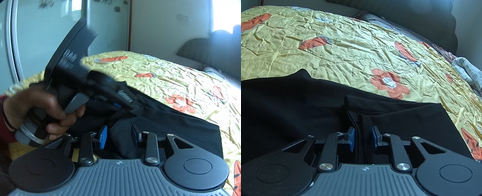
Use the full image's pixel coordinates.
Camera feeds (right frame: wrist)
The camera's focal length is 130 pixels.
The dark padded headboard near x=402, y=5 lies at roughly 114.6 centimetres from the camera.
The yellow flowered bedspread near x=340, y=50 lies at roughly 31.2 centimetres from the camera.
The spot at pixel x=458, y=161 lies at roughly 5.2 centimetres from the camera.
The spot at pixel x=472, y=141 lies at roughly 25.3 centimetres from the camera.
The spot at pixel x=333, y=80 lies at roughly 22.6 centimetres from the camera.
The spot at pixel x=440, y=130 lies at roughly 21.0 centimetres from the camera.
